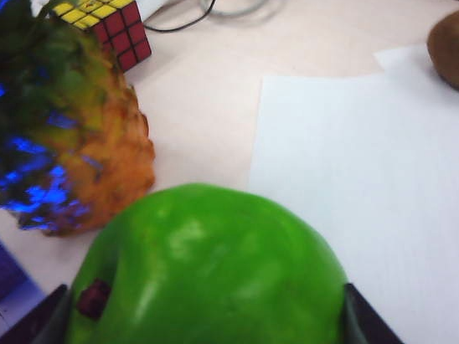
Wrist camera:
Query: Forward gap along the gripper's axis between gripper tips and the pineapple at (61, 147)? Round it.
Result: 9 cm.
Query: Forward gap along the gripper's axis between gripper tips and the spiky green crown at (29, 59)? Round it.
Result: 10 cm.
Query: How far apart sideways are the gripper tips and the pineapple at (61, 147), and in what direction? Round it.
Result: 8 cm to the left.
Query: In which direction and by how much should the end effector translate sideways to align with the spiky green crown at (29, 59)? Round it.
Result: 9 cm to the left.
